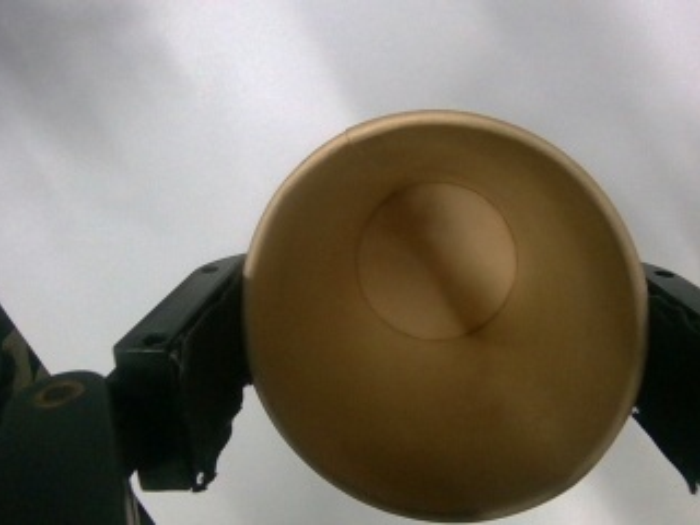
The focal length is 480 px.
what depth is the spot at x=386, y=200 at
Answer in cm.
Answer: 15.1 centimeters
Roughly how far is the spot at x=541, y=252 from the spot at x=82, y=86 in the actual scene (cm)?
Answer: 22.6 centimeters
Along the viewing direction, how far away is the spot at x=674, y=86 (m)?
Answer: 0.192 meters
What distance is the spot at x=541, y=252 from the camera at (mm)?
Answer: 111 millimeters
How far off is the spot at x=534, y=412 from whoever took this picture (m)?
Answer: 0.088 meters
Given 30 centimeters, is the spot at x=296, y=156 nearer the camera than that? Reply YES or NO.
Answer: YES
